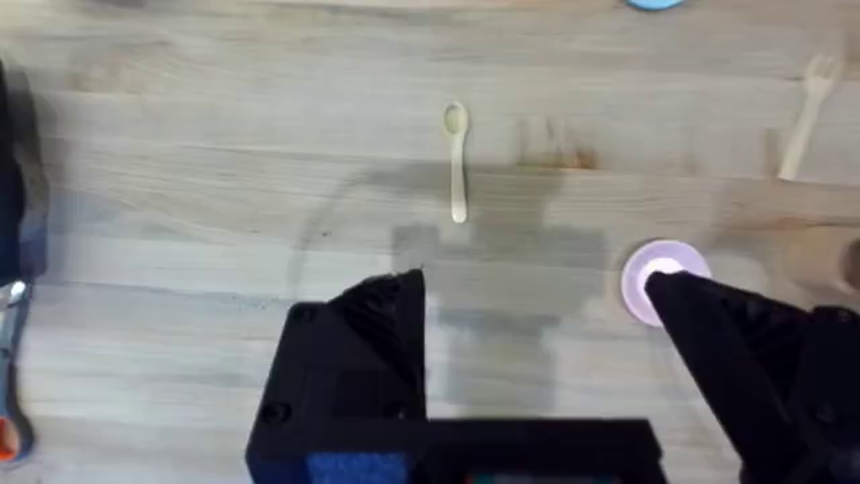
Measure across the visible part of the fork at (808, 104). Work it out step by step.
Actual size ≈ 11.2 cm
Edges: (778, 176), (829, 57)
Size in the image = √((829 − 778)² + (176 − 57)²) = 129 px
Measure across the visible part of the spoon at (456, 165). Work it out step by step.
Actual size ≈ 11.2 cm
Edges: (456, 101), (456, 222)
Size in the image = 222 − 101 = 121 px
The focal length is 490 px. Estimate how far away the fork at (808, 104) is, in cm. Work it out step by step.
Depth = focal length × actual size / size in the image = 490 × 11.2 / 129 = 42.5 cm
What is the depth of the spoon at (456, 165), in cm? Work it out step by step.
Depth = focal length × actual size / size in the image = 490 × 11.2 / 121 = 45.4 cm
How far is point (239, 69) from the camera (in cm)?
46.1
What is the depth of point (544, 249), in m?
0.456
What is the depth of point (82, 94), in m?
0.469
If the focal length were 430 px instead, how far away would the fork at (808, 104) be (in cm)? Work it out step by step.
Depth = focal length × actual size / size in the image = 430 × 11.2 / 129 = 37.3 cm
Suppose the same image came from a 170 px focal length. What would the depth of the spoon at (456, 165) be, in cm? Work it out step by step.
Depth = focal length × actual size / size in the image = 170 × 11.2 / 121 = 15.7 cm
